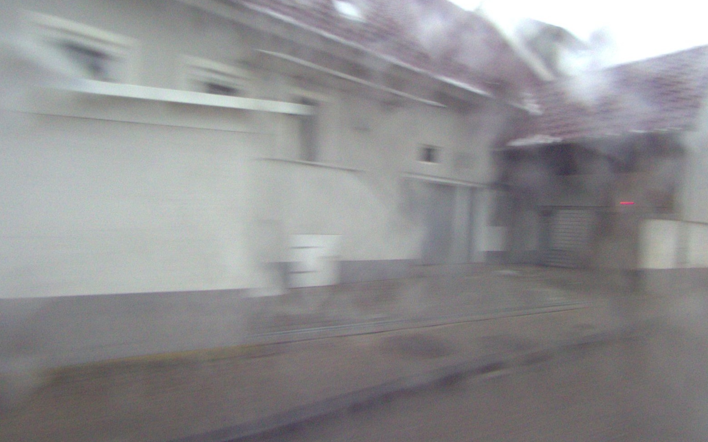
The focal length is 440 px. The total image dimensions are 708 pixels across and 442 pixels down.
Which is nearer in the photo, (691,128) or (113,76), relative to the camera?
(113,76)

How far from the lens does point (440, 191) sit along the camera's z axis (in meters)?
12.5

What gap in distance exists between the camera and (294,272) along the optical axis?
778 cm

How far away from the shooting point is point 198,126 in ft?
14.1

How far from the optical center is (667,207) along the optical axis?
1012cm

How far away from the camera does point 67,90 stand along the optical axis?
12.2ft

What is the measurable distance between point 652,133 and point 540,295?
5.29m

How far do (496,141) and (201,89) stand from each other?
10655mm

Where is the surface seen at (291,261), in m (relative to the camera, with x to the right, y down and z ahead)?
(-1.08, 0.67, 7.71)

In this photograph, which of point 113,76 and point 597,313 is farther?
point 597,313

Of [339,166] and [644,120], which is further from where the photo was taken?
[644,120]

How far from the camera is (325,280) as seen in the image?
8.10 meters

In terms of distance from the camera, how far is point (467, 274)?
9.90 m

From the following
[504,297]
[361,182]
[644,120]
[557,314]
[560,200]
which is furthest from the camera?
[560,200]

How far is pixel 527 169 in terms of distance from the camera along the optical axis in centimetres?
1509

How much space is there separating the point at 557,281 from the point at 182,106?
8.97m

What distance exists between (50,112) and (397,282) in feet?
20.1

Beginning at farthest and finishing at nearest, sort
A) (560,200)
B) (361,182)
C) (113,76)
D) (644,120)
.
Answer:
(560,200) → (644,120) → (361,182) → (113,76)

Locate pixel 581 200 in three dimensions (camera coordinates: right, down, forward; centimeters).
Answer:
(694, -60, 1375)

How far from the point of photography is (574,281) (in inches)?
405

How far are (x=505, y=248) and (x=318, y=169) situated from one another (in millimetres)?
8664

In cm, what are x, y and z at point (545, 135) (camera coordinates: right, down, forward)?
(506, -218, 1190)

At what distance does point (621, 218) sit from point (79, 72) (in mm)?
15384
